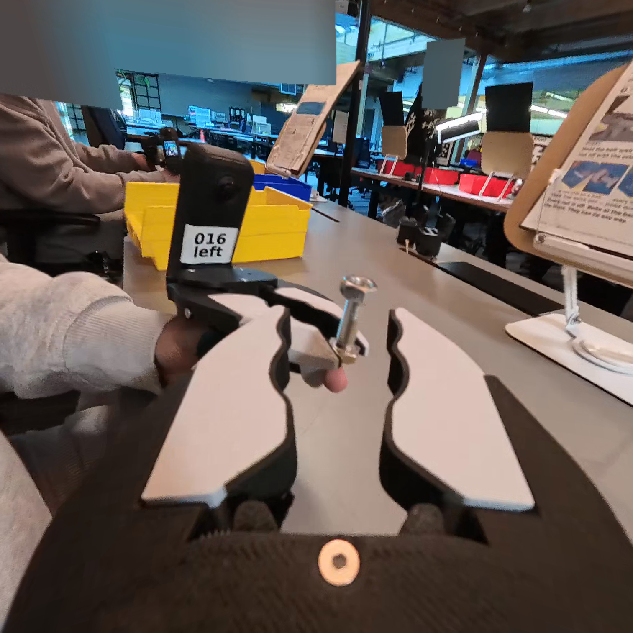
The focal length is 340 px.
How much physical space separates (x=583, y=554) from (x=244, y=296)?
19.5 centimetres

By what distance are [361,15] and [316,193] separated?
796mm

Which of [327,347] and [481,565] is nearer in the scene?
[481,565]

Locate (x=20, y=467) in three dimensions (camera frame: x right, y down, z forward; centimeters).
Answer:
(-17.1, 8.8, 20.6)

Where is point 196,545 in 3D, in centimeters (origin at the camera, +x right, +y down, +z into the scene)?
(-1.8, 3.6, 5.2)

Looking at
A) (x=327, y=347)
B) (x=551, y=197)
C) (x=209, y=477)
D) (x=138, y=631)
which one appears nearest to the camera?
(x=138, y=631)

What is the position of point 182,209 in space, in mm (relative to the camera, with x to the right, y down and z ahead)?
(-89, -71, 237)

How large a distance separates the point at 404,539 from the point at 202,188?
0.762 feet

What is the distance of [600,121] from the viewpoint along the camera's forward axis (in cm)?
38.5

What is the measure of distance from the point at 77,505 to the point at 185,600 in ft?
0.101

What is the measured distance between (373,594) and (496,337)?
480mm

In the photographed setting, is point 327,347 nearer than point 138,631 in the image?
No

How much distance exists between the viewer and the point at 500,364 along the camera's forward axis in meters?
0.395

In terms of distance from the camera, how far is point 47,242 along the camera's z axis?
955 mm

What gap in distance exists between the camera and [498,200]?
1.950 metres

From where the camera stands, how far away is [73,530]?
0.059 m

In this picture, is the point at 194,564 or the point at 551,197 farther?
the point at 551,197

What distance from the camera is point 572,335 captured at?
47.3cm

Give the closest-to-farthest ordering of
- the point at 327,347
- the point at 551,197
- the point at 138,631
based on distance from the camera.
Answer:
1. the point at 138,631
2. the point at 327,347
3. the point at 551,197

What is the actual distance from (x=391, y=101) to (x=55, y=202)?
97.13 inches

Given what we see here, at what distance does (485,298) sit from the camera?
22.86 inches

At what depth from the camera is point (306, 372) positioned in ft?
0.754

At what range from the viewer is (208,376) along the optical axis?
9.3 cm
